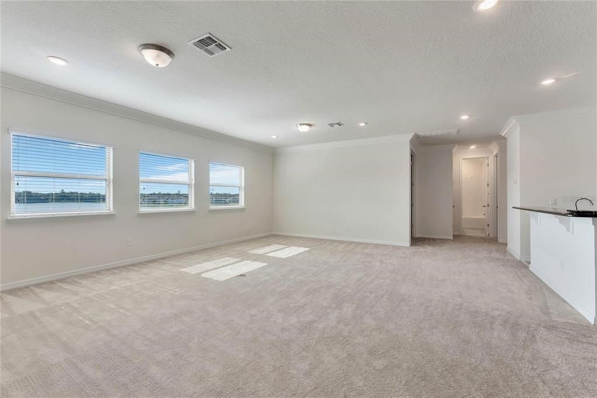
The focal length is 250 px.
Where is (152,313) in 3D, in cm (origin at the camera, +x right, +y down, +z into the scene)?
(-149, 117, 257)

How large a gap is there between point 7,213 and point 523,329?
5.88 meters

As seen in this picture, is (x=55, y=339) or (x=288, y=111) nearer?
(x=55, y=339)

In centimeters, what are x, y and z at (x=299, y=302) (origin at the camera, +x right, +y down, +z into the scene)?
(1, 117, 285)

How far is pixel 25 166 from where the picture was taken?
3.36 m

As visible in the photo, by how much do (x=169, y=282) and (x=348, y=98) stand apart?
369 cm

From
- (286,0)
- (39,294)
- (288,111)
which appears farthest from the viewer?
(288,111)

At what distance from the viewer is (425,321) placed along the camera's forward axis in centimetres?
240

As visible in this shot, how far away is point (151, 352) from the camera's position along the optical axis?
1924 mm

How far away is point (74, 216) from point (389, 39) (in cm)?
475

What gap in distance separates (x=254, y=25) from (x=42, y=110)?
3402mm

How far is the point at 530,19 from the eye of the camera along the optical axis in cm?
206

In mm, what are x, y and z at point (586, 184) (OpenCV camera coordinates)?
(4835, -249, 4227)

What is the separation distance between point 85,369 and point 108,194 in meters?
3.21

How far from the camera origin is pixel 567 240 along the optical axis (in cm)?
290

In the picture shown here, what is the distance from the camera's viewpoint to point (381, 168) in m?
6.34

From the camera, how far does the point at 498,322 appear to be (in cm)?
238

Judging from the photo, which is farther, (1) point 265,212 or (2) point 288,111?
(1) point 265,212

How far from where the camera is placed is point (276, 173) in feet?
26.0

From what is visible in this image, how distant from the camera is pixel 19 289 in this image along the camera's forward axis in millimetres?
3234

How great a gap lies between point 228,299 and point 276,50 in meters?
2.77

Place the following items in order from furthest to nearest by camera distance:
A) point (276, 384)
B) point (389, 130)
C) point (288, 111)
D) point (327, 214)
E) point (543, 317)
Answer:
point (327, 214), point (389, 130), point (288, 111), point (543, 317), point (276, 384)

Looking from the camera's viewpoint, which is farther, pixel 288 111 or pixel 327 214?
pixel 327 214
